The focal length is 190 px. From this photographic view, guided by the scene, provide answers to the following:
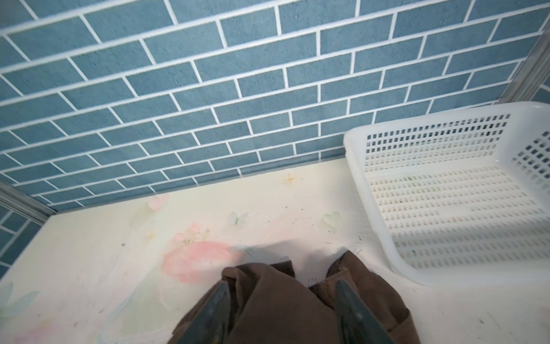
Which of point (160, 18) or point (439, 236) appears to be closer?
point (160, 18)

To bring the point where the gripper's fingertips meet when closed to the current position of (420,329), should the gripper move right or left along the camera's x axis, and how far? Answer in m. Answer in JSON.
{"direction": "right", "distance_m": 0.188}

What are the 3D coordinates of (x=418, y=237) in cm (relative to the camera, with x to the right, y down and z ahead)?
(23.5, 9.3, 32.9)

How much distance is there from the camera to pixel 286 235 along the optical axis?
0.372 metres

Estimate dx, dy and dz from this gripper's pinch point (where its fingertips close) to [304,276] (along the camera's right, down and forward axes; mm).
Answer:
(42, 100, 227)

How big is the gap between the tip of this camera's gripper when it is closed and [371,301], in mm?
234

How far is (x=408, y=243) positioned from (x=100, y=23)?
580 millimetres

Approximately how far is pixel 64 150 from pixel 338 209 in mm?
611

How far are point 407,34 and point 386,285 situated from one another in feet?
1.262

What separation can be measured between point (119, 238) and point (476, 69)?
0.829 metres

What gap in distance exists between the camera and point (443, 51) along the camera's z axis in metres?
0.357

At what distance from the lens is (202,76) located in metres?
0.351

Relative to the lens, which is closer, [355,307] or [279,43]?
[355,307]

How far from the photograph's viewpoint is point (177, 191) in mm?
500

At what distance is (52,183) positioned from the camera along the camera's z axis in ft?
1.608

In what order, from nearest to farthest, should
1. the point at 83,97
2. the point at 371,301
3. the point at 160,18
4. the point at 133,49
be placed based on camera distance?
1. the point at 371,301
2. the point at 160,18
3. the point at 133,49
4. the point at 83,97

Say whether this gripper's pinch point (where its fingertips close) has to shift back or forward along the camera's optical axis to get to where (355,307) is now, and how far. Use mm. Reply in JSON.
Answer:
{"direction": "back", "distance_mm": 20}

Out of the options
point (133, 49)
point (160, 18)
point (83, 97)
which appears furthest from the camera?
point (83, 97)

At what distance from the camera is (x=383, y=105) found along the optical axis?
0.423 meters

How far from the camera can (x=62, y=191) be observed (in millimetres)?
510

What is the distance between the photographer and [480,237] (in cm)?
31.2

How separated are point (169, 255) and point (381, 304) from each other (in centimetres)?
38.1

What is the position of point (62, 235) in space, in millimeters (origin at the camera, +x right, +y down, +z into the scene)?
(-536, 128, 477)

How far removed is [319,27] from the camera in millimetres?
316

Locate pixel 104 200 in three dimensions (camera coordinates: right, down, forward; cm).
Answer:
(-49.6, 5.7, 54.7)

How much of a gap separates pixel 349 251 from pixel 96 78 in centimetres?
51.6

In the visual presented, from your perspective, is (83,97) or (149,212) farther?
(149,212)
